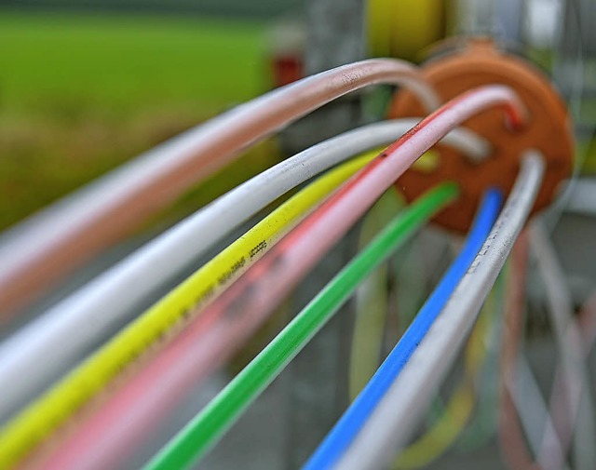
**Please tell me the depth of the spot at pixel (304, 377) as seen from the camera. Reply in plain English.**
The spot at pixel (304, 377) has a depth from the camera of 448 mm.

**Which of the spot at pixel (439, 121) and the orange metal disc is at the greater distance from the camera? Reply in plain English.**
In this photo, of the spot at pixel (439, 121) and the orange metal disc, the more distant one is the orange metal disc.

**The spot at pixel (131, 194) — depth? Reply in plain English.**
The range from the camera to the spot at pixel (131, 194) is 263 mm.

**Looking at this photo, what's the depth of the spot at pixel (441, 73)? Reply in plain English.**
Measured from the camera, the spot at pixel (441, 73) is 401 mm away.

